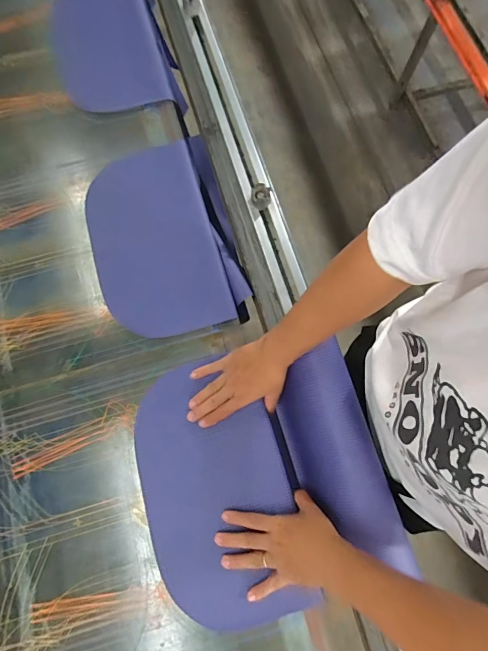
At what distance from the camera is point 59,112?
744mm

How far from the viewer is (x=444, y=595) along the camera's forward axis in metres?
0.357

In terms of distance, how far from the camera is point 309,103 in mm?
1687

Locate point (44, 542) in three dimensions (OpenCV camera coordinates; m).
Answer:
(-0.303, 0.330, 0.539)

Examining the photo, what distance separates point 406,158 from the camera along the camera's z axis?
1524mm

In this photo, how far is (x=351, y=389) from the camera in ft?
1.830

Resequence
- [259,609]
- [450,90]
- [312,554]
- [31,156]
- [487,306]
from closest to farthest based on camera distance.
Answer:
[487,306] < [312,554] < [259,609] < [31,156] < [450,90]

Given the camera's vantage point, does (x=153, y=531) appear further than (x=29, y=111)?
No

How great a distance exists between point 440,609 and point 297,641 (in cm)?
26.2

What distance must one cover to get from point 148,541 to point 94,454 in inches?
6.17

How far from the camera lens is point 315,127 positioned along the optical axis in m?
1.657

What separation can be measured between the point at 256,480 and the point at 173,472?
0.441 ft

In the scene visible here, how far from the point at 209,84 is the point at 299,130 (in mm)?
1049

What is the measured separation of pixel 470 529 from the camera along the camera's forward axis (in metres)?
0.358

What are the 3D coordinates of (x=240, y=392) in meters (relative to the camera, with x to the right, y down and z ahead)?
(-0.006, 0.104, 0.549)

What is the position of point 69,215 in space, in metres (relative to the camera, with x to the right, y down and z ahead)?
(-0.338, -0.214, 0.689)

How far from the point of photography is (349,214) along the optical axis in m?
1.579

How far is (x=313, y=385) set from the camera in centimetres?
58.0

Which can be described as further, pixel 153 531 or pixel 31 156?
pixel 31 156

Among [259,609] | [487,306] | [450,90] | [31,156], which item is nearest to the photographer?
[487,306]

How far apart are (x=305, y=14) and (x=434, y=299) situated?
2152 mm

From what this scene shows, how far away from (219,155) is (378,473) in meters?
0.635

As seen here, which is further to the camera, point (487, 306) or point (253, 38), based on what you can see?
point (253, 38)
